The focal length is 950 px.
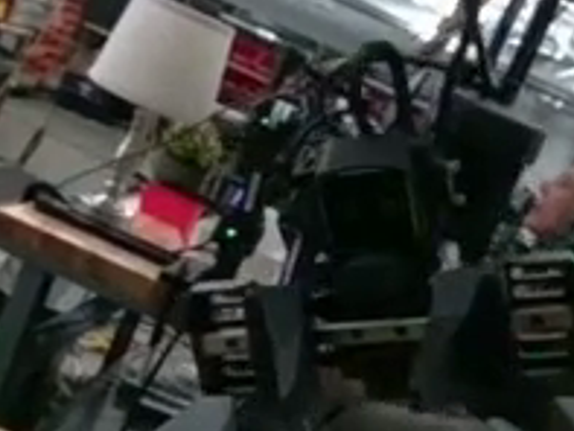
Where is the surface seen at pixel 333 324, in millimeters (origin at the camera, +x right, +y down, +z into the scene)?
(23, 53, 452)

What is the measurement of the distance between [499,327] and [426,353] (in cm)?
3.5

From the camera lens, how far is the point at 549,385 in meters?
0.408

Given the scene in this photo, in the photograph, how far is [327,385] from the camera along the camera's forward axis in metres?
0.448

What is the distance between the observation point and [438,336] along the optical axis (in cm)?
42.3

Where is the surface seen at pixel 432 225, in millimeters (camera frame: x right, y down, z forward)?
(74, 6, 473)

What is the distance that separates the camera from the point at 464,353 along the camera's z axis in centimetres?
42.0

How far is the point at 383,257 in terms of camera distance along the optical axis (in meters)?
0.464

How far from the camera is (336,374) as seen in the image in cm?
44.5

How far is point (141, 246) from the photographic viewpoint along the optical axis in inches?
80.14

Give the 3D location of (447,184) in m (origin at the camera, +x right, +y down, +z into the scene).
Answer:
(0.082, -0.015, 0.482)

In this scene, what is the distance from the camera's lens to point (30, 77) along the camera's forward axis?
565.6 cm

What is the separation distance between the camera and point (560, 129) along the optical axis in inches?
205.43
